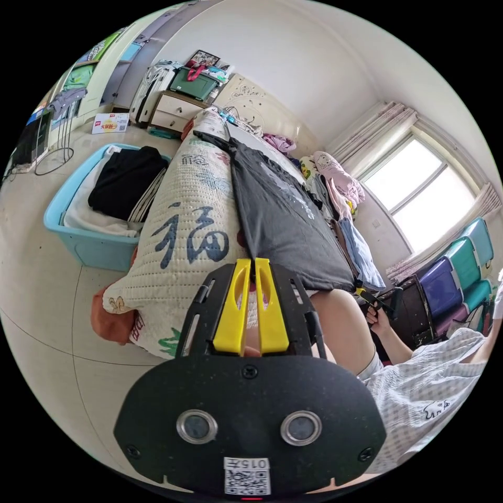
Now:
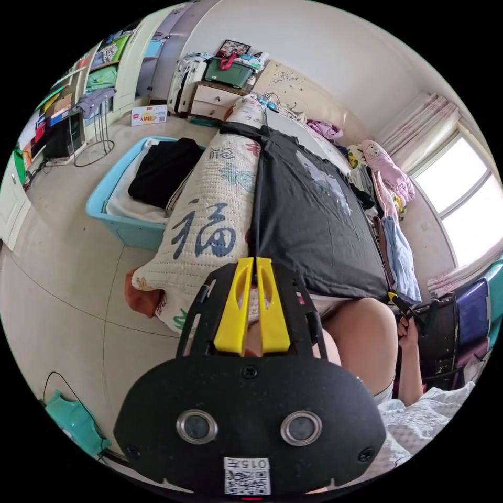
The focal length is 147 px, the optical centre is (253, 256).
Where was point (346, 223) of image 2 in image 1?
[313, 226]
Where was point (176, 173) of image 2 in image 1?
[140, 182]
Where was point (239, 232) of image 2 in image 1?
[230, 235]
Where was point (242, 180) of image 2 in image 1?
[220, 186]
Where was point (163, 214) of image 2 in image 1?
[126, 226]
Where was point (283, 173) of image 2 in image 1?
[254, 181]
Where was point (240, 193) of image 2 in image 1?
[222, 198]
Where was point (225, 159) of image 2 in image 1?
[199, 165]
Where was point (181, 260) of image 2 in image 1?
[171, 269]
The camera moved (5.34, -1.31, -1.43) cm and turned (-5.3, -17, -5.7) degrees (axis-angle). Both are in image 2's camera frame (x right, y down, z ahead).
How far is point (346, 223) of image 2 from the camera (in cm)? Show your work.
Same point in image 1: (313, 226)
Lens distortion: too large to triangulate
Estimated depth ≈ 40.0 cm
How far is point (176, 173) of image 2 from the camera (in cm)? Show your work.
Same point in image 1: (140, 182)
Lens distortion: too large to triangulate
Estimated depth ≈ 48.4 cm
